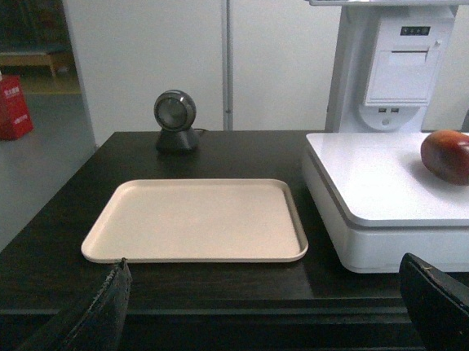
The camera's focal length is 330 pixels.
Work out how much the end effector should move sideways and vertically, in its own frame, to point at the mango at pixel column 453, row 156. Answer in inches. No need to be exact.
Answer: right: 10 in and down: 3 in
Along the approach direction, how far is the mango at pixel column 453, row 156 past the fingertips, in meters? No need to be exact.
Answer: 0.28 m
